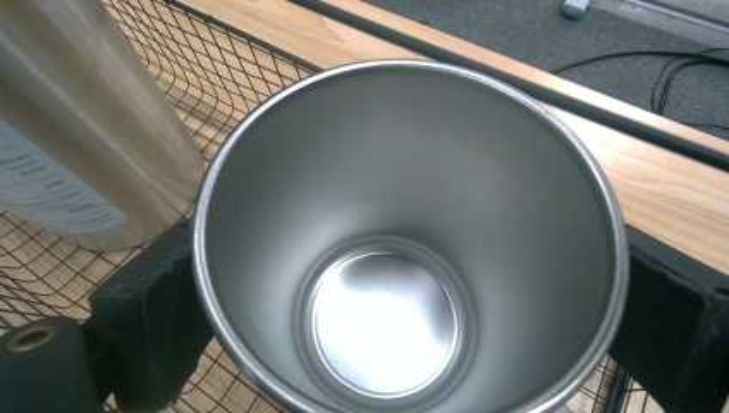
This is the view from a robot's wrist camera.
The estimated depth of the surface at (243, 279) from the camera is 8.3 cm.
The estimated depth of the surface at (704, 155) from the camera is 22.0 cm.
The estimated depth of the surface at (492, 98) from the camera is 8.7 cm.
The estimated depth of the surface at (557, 36) from the camera is 120.9 cm.
